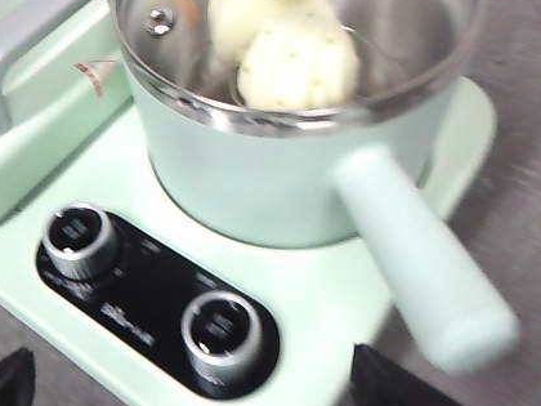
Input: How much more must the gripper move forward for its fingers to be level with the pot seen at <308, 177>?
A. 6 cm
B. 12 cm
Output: B
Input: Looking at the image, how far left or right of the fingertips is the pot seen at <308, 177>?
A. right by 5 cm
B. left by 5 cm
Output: A
